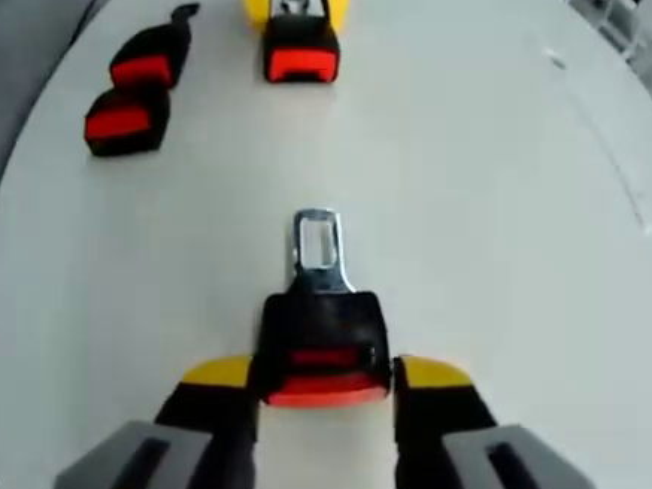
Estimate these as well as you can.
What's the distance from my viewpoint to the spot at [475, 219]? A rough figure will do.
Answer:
Approximately 18 cm.
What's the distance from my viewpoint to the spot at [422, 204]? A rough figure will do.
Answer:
Approximately 18 cm.
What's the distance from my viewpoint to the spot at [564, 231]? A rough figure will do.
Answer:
Approximately 19 cm.
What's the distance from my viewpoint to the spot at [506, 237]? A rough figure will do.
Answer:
Approximately 18 cm.
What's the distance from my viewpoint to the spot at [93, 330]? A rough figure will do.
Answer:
Approximately 13 cm.
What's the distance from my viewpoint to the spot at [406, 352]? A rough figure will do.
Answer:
Approximately 14 cm.
